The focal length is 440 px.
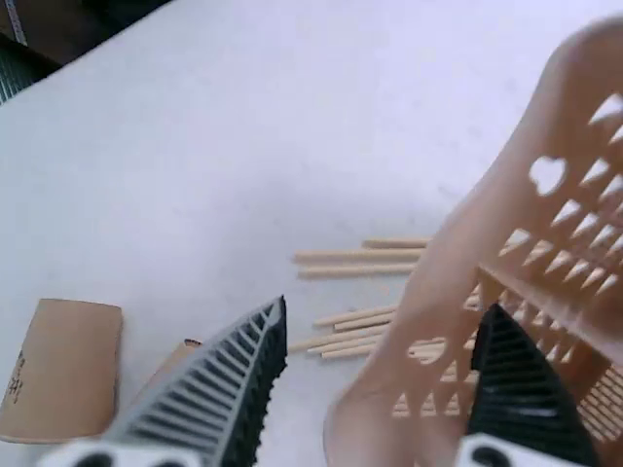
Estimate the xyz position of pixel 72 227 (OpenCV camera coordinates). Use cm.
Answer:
(-20.8, -0.8, 38.5)

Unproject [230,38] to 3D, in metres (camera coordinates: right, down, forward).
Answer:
(-0.070, -0.169, 0.378)

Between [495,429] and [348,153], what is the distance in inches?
10.87

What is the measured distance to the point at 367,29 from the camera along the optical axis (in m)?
0.35

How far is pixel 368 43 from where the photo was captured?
0.35 m

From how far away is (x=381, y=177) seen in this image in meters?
0.33

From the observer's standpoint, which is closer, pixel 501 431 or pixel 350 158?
pixel 501 431

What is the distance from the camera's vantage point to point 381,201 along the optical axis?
1.067 feet

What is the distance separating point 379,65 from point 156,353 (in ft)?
0.93

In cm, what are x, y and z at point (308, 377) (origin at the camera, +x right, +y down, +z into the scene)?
(-0.3, 10.1, 31.4)

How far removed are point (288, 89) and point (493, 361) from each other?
0.30 m

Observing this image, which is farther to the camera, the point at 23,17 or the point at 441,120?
the point at 23,17

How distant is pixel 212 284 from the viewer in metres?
0.34

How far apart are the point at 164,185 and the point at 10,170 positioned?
165mm

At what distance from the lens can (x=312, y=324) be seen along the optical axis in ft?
1.05

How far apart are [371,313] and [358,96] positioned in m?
0.17

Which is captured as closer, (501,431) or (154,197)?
(501,431)

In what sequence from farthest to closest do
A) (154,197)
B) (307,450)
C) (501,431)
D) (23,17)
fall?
1. (23,17)
2. (154,197)
3. (307,450)
4. (501,431)

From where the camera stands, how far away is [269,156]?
13.87 inches

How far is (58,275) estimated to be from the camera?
0.38m

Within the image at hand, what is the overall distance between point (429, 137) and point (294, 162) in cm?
10.4

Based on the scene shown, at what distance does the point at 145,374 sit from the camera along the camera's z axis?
1.127 feet

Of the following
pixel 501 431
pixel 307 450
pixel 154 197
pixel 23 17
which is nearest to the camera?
pixel 501 431
